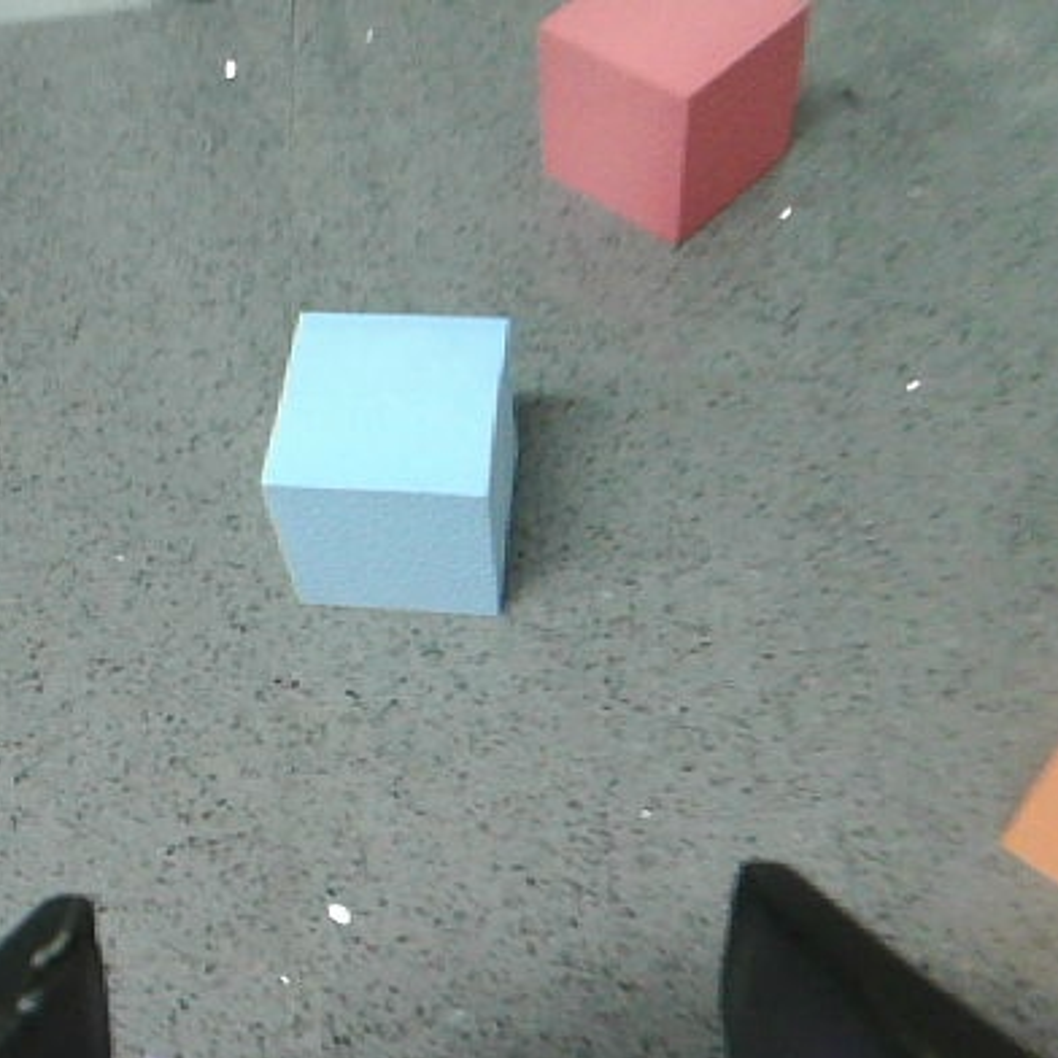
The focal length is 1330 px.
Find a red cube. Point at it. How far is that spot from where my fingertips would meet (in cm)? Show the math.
Where the fingertips would meet: at (436, 981), depth ≈ 11.7 cm
Red cube: at (670, 95), depth ≈ 40.5 cm
Ahead = object depth − fingertip depth = 40.5 − 11.7 = 28.8 cm
Right of the fingertips ≈ 7.8 cm
Down from the fingertips ≈ -19.0 cm
Straight-line distance = √(ahead² + right² + down²) = √(28.8² + 7.8² + (-19.0)²) = 35.4 cm
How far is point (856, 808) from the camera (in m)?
0.34
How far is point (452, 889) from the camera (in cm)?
34.0
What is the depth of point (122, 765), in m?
0.37
